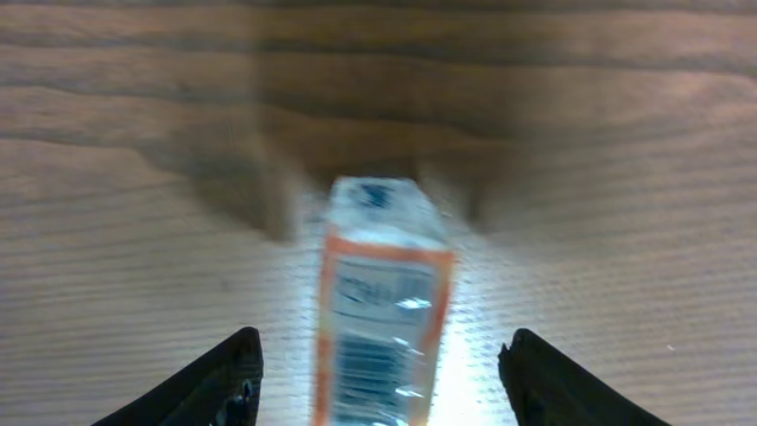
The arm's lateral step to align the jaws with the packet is 0.2 centimeters to the right.
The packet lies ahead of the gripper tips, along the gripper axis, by 0.9 centimeters.
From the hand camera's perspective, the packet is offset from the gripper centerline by 2.2 centimeters up.
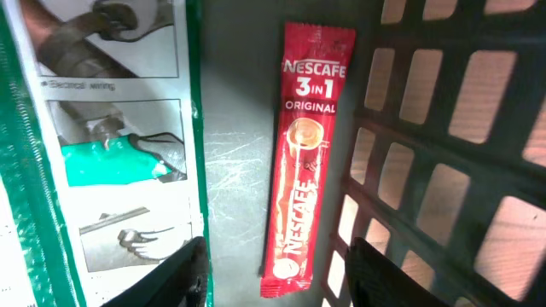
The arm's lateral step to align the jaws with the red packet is 2.1 centimeters to the right.
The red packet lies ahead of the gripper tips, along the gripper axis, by 6.8 centimeters.
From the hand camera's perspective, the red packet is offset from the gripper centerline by 6.1 centimeters up.
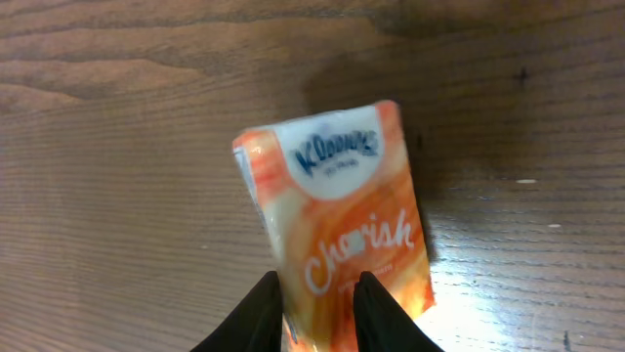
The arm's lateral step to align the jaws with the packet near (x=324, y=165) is 0.4 centimeters to the right.
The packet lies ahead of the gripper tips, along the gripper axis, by 1.1 centimeters.
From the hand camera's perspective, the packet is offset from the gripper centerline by 3.6 centimeters up.
